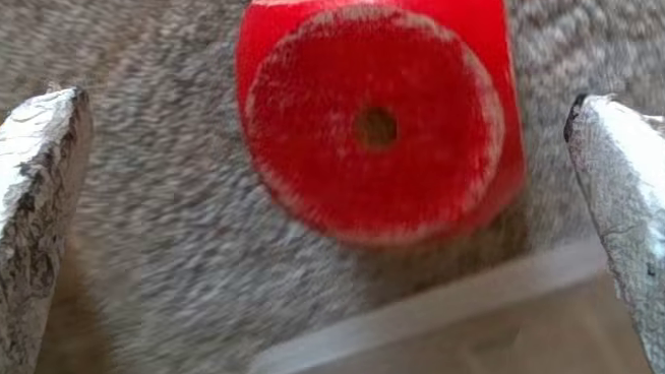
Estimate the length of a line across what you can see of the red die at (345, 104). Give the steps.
True size ≈ 4.8 cm
Opposite edges: (241, 119), (513, 81)
Apparent size = √((513 − 241)² + (119 − 81)²) = 275 px
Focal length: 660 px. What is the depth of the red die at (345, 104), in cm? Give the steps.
Depth = focal length × true size / apparent size = 660 × 4.8 / 275 = 11.5 cm
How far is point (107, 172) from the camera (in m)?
0.200
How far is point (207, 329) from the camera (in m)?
0.209
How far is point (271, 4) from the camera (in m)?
0.123
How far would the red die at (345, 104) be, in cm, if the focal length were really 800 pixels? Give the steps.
Depth = focal length × true size / apparent size = 800 × 4.8 / 275 = 14.0 cm
